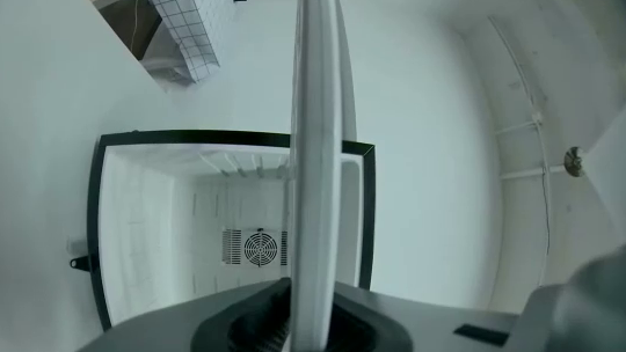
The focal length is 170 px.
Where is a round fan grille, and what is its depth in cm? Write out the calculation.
Position in the image: (260, 247)
Opposite edges: (245, 248), (276, 248)
Apparent size = 276 − 245 = 31 px
Real size ≈ 8.0 cm
Distance from the camera = focal length × real size / apparent size = 170 × 8.0 / 31 = 43.9 cm
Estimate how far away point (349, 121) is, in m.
0.913
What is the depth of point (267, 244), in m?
0.432
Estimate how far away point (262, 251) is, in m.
0.428
